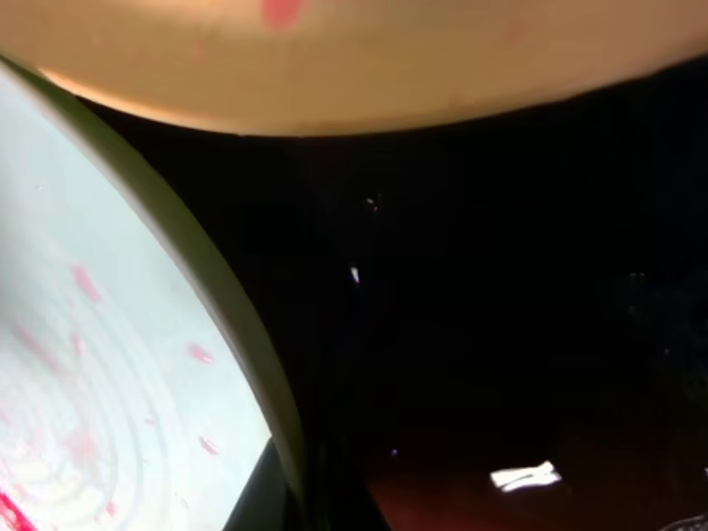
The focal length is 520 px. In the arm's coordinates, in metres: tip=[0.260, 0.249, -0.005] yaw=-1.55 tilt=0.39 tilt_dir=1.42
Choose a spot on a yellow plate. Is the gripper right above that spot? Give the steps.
Yellow plate: at (241, 65)
Spot straight below the gripper: (306, 445)
Offset right in the image ≈ -0.009 m
Offset up in the image ≈ 0.069 m
Image right, in the arm's axes = (cos(yaw), sin(yaw)) = (cos(-1.55), sin(-1.55)) = (0.021, -1.000)
Image up, in the arm's axes = (-sin(yaw), cos(yaw)) = (1.000, 0.021)
Move = offset right × image right + offset up × image up = -0.009 × (0.021, -1.000) + 0.069 × (1.000, 0.021) = (0.069, 0.010) m
New position = tip + move = (0.260, 0.249) + (0.069, 0.010) = (0.329, 0.259) m
Distance to move = √(0.069² + 0.010²) = 0.070 m
Lined up (within 0.02 m)? 0.070 ≥ 0.02, so no
